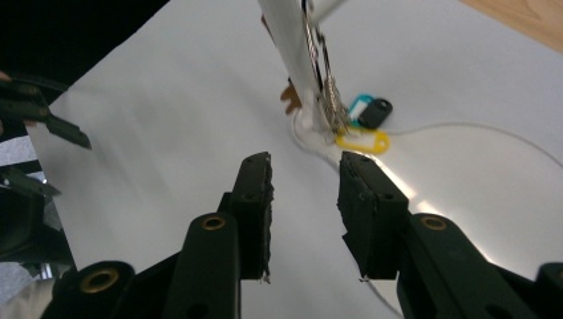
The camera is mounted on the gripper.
Operator: Nearer to camera: the point at (57, 200), or the point at (251, 301)? Format: JSON
Robot: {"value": "point at (251, 301)"}
Operator: Taking 110 millimeters as the threshold, is the point at (36, 100) beyond it from the camera? Format: JSON
Robot: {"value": true}
Operator: Please compare the point at (112, 99) and the point at (258, 286) and say which is nearer to the camera. Format: JSON
Robot: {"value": "point at (258, 286)"}
Operator: How far is the point at (490, 156) from me, looking through this camera (mm)? Format: JSON
Robot: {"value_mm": 233}
Operator: How far away from the viewer does the point at (112, 105) sit (mm)? Format: JSON
Robot: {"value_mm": 395}
Operator: I'd like to know the distance between the point at (258, 286) and the point at (490, 156). [mm] Format: JSON
Robot: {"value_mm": 227}
